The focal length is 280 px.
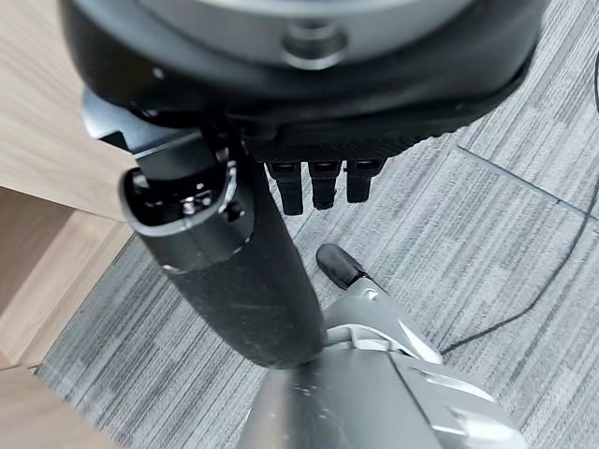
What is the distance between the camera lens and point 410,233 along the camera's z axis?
597mm

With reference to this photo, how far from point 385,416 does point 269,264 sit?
9.2 centimetres

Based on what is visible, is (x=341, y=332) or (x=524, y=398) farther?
(x=524, y=398)

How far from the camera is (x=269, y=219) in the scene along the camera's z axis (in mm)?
71

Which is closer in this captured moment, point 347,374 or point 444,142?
point 347,374

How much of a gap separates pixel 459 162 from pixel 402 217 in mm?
169

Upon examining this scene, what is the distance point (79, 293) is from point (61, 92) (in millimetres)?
452

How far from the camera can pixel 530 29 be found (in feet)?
0.152

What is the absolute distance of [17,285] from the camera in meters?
0.607

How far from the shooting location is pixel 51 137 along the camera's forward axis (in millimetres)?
420

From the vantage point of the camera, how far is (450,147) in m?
0.614

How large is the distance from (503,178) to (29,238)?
40.43 inches

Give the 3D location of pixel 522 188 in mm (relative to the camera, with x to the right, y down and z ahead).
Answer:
(460, -93, 582)

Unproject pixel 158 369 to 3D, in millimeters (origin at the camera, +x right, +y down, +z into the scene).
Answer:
(-305, 294, 613)

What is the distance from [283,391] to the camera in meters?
0.139

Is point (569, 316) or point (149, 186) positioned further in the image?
point (569, 316)

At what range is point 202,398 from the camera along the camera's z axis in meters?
0.594
